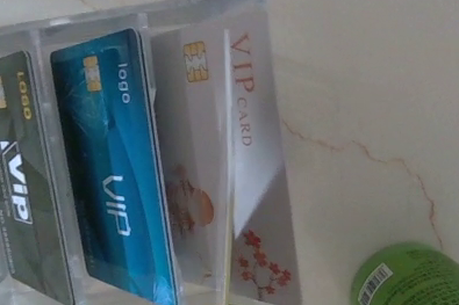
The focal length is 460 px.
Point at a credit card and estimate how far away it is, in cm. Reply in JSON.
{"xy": [106, 110], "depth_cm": 14.4}
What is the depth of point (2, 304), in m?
0.20
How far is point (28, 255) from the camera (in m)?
0.17
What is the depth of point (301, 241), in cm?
19.7
